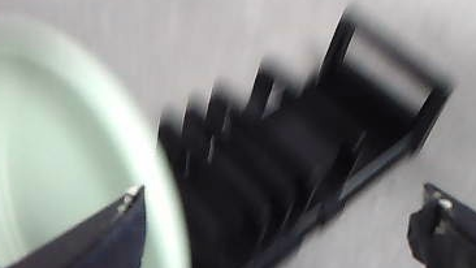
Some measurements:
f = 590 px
Q: left or right to line up w/ the green plate at (47, 141)?
A: left
Q: Is the gripper going to be short of the green plate at (47, 141) even after moving 0.1 m in the direction it points? Yes or no?
A: yes
